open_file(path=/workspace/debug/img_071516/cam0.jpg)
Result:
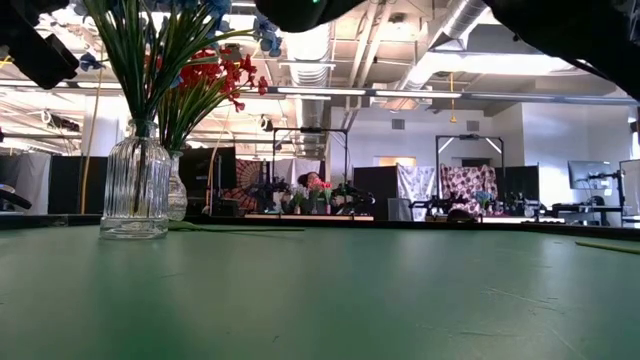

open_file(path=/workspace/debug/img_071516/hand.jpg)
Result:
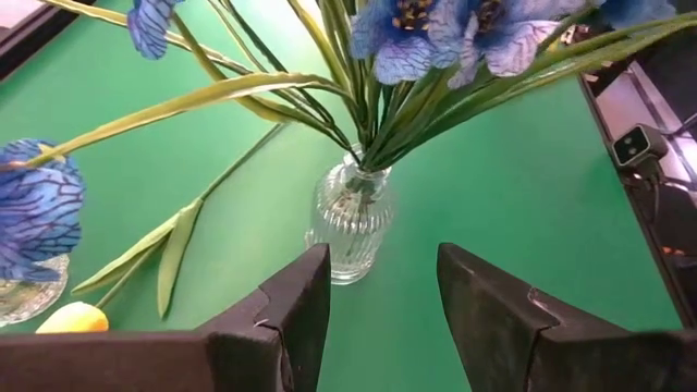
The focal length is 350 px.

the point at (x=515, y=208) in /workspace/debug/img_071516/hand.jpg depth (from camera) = 39 centimeters.
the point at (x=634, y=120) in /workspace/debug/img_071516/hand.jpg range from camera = 230 centimeters.
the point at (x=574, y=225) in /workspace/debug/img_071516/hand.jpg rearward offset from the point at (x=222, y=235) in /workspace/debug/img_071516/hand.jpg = 9 centimeters.
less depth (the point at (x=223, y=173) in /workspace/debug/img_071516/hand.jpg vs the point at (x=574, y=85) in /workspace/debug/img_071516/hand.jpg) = The point at (x=223, y=173) in /workspace/debug/img_071516/hand.jpg.
